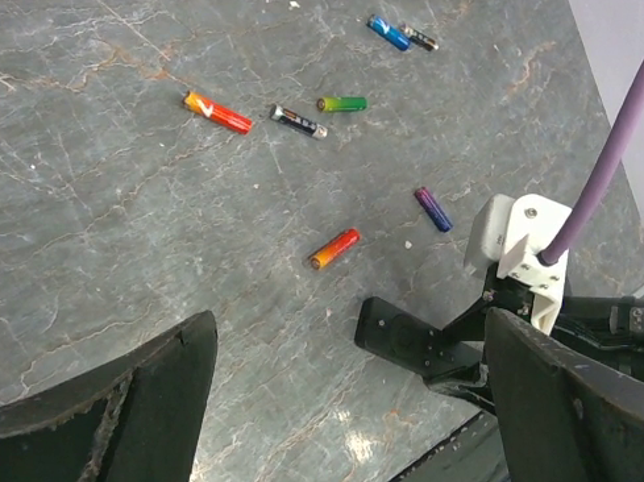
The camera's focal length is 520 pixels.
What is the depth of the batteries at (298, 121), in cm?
36.9
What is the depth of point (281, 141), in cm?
35.4
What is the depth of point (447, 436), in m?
0.397
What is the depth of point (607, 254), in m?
0.629
